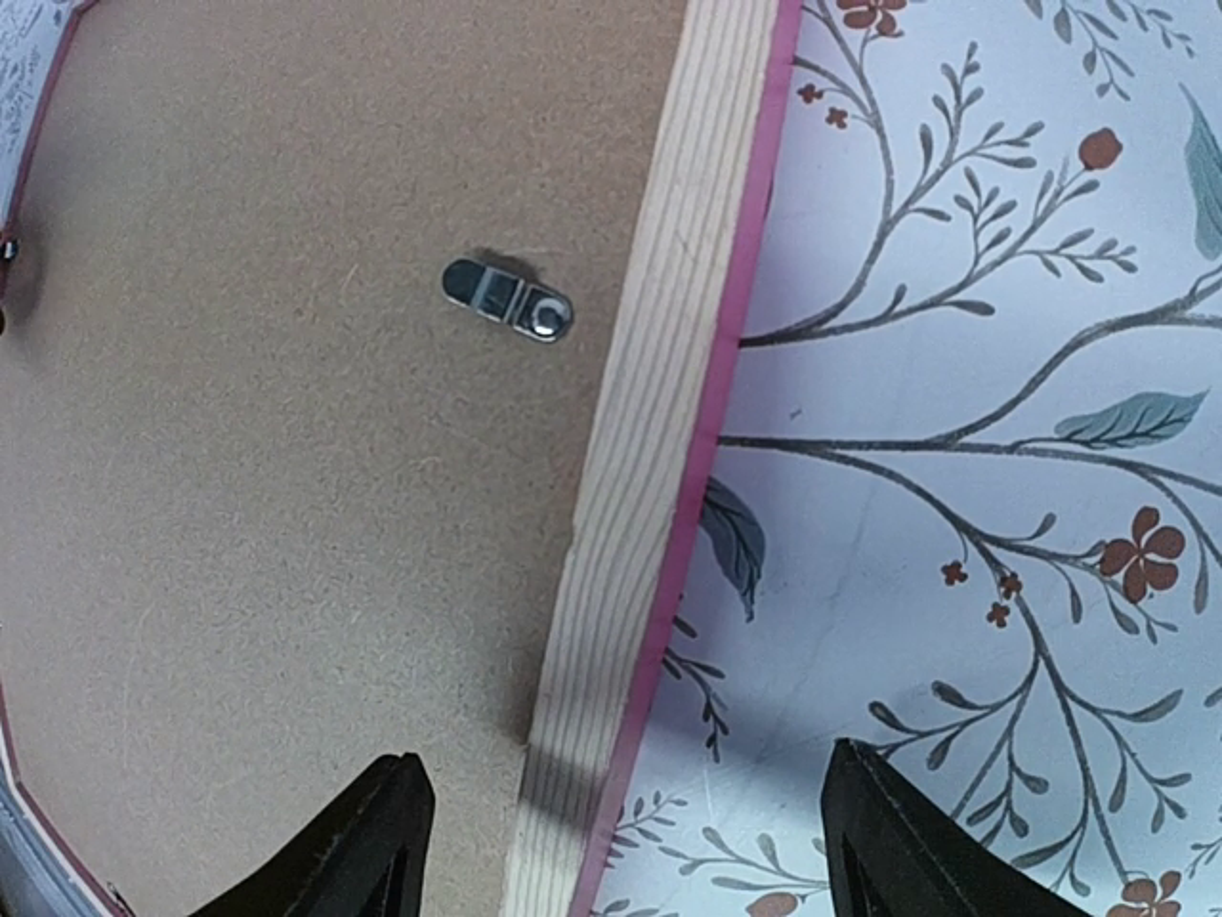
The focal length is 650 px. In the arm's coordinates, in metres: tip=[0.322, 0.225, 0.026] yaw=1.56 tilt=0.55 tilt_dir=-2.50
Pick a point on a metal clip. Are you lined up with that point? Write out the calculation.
Metal clip: at (489, 291)
Going straight down, the gripper lands at: (659, 739)
Gap right in the image ≈ -0.024 m
Gap up in the image ≈ 0.081 m
Image right, in the arm's axes = (cos(yaw), sin(yaw)) = (cos(1.56), sin(1.56)) = (0.011, 1.000)
Image up, in the arm's axes = (-sin(yaw), cos(yaw)) = (-1.000, 0.011)
Move = gap right × image right + gap up × image up = -0.024 × (0.011, 1.000) + 0.081 × (-1.000, 0.011) = (-0.081, -0.023) m
Target = tip + move = (0.322, 0.225) + (-0.081, -0.023) = (0.241, 0.202) m
Length of the move = √((-0.081)² + (-0.023)²) = 0.084 m
Lined up (within 0.02 m)? 0.084 ≥ 0.02, so no
